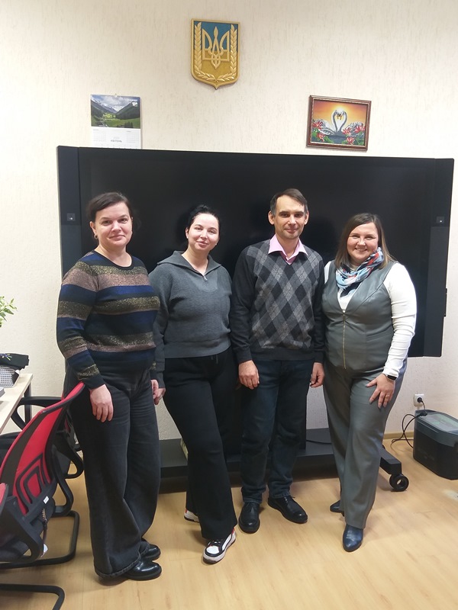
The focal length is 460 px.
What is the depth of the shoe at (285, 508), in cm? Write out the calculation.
Edges: (270, 497), (304, 524)
True size parallel to the image plane: about 24.0 cm
Apparent size = sqrt((304 - 270)^2 + (524 - 497)^2) = 43 px
Distance from the camera = focal length * true size / apparent size = 460 * 24.0 / 43 = 256.7 cm
